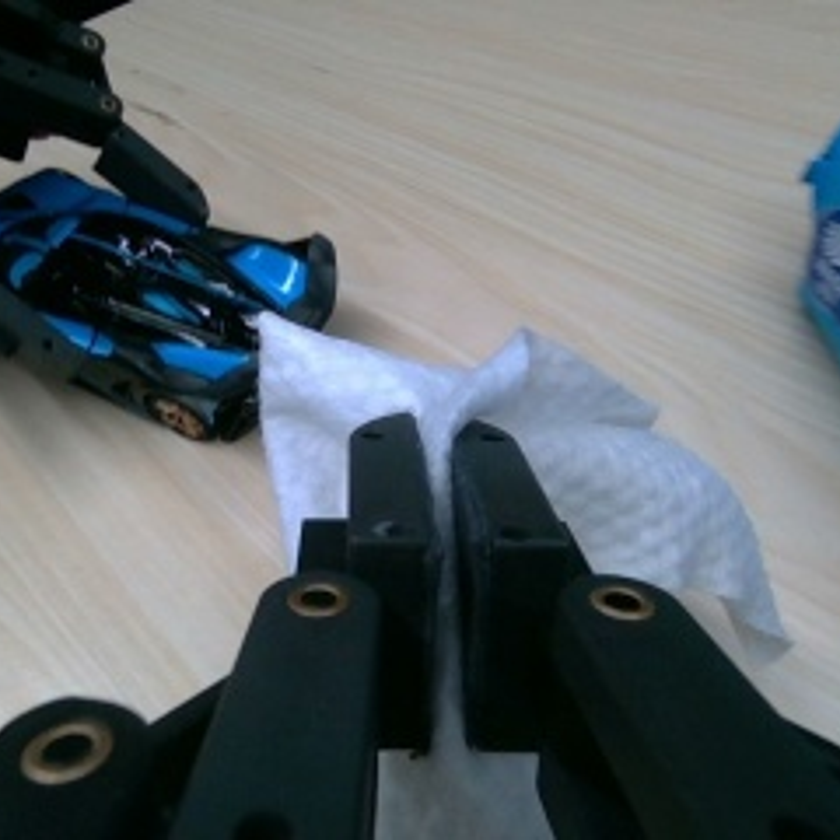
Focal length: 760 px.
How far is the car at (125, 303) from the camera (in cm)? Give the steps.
True size ≈ 6.4 cm
Edge pixels: (102, 397), (149, 211)
Size in pixels = √((149 - 102)² + (397 - 211)²) = 192 px
Distance = focal length · true size / size in pixels = 760 · 6.4 / 192 = 25.3 cm
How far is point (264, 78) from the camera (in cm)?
41.2
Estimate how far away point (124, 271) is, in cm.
24.1
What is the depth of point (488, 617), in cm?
7.4
